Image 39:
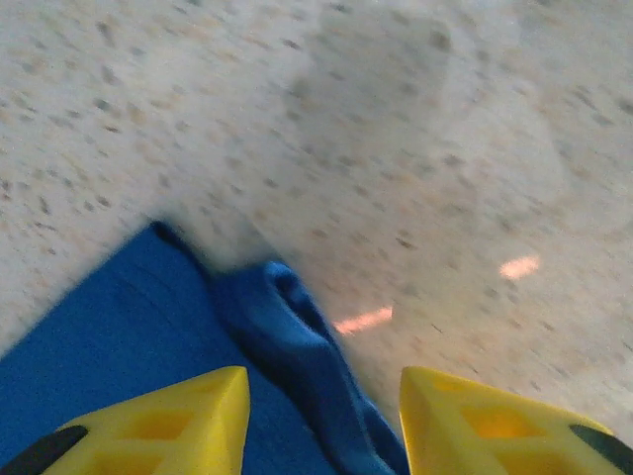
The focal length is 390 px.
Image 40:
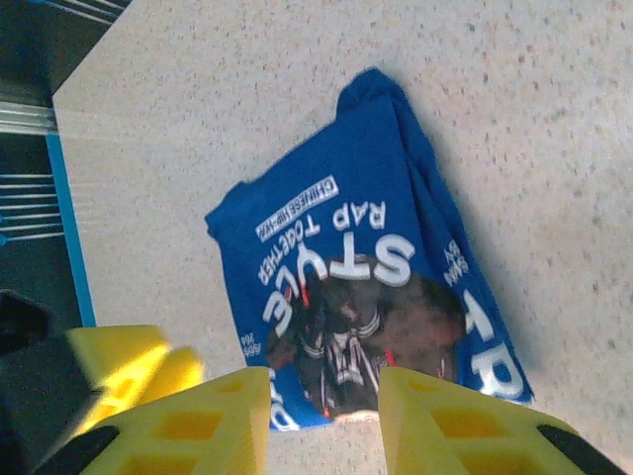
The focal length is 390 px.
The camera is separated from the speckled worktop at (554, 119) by 0.21 metres.
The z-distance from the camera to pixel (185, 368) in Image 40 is 0.22 metres.
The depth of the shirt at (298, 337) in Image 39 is 0.10 metres.
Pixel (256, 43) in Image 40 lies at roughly 0.34 metres from the camera.
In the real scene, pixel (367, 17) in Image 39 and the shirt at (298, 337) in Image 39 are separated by 0.08 metres, point to point.
